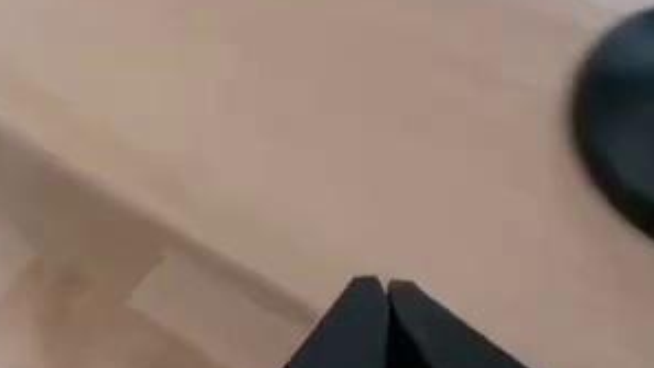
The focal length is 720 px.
So how far is pixel x=177, y=201 from pixel x=258, y=225 (metres)? -> It comes to 0.019 m.
Looking at this photo, what's the depth of pixel x=45, y=53 (metres)? -> That's 0.173 m.
Depth of pixel x=390, y=84 from the viewer (metres)? -> About 0.166 m from the camera.
Q: distance between pixel x=443, y=47 and pixel x=12, y=12 (metres)? -> Around 0.109 m.
Depth to pixel x=219, y=212, please. [metres] -> I'd say 0.149 m.
Is pixel x=177, y=201 more than 0.067 m from where the picture was taken? Yes or no? -> Yes
